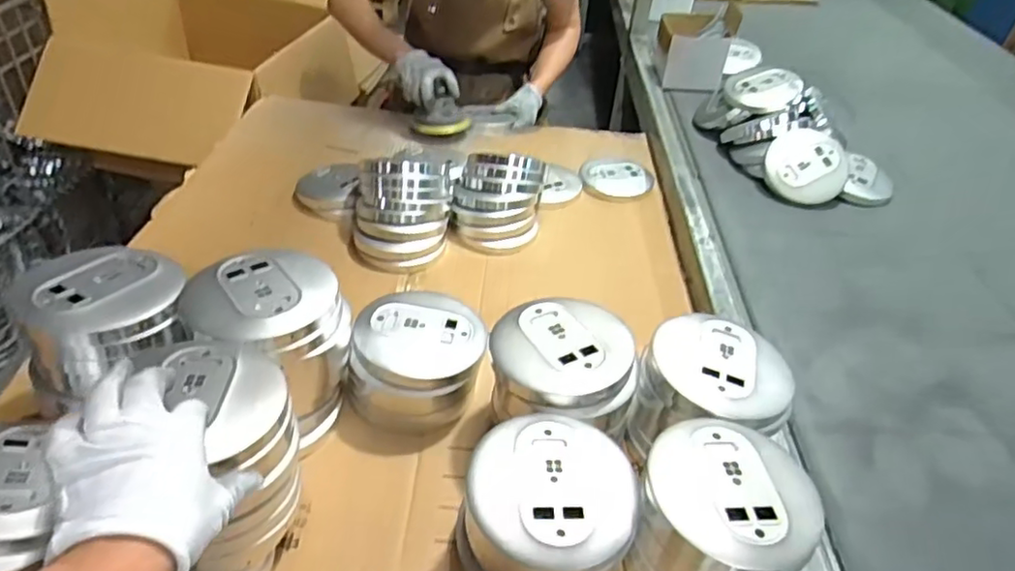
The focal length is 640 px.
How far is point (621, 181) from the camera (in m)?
1.086
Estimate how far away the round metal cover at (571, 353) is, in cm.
60.7
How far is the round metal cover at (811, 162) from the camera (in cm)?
99.0
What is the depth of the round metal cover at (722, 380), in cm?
60.1
